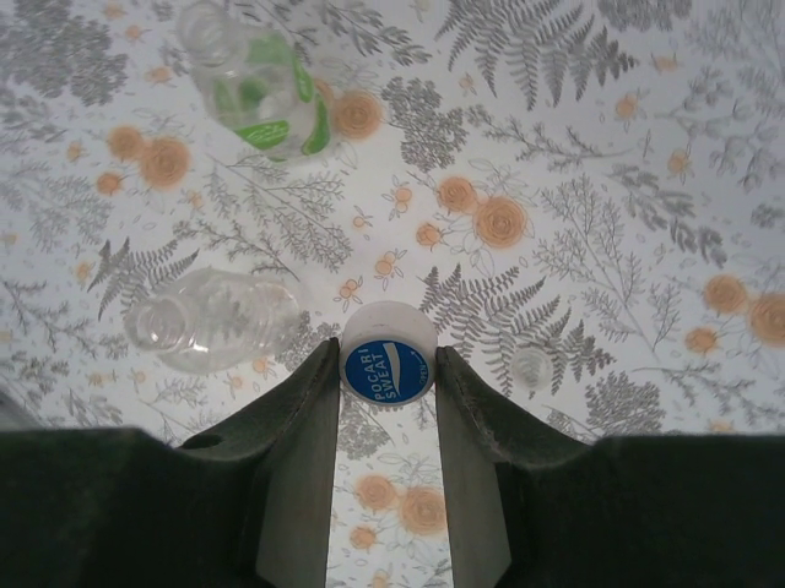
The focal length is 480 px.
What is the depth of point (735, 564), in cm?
3.0
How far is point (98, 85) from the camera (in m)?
0.428
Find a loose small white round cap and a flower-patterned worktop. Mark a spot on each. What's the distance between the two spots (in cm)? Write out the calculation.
Loose small white round cap: at (530, 364), depth ≈ 37.6 cm
Flower-patterned worktop: at (589, 184), depth ≈ 37.3 cm
Gap in the image plane ≈ 14.8 cm
Depth gap = 37.6 - 37.3 = 0.3 cm
Straight-line distance = sqrt(gap in the image plane^2 + depth gap^2) = sqrt(14.8^2 + 0.3^2) = 14.8 cm
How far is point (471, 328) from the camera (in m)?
0.383
